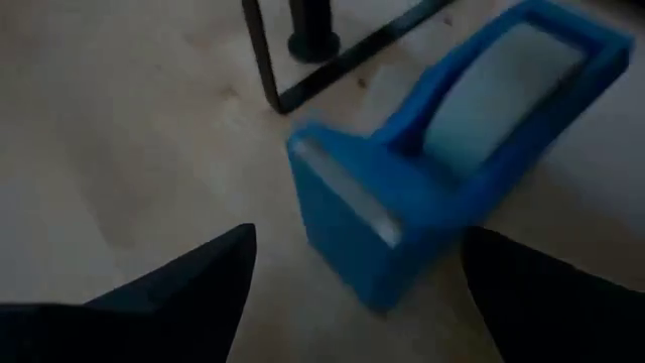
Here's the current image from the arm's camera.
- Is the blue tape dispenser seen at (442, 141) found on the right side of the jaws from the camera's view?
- Yes.
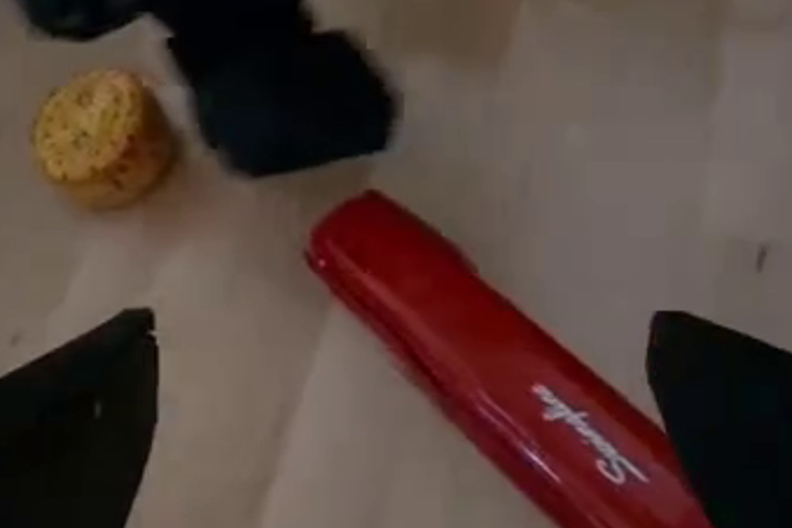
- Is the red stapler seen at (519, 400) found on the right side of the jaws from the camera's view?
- Yes.
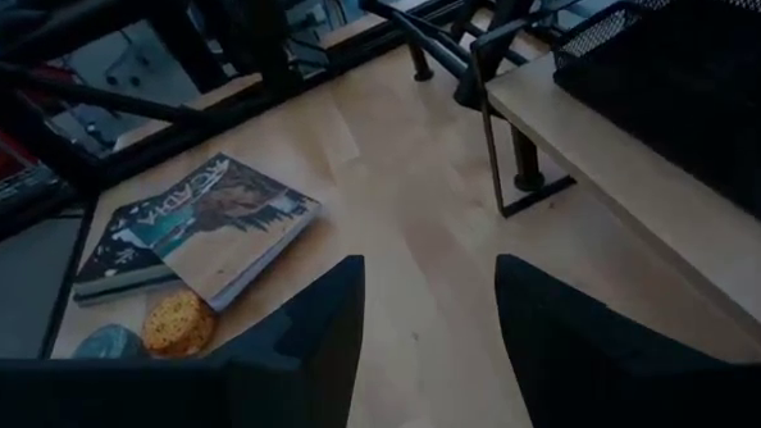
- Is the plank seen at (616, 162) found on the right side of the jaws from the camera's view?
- Yes.
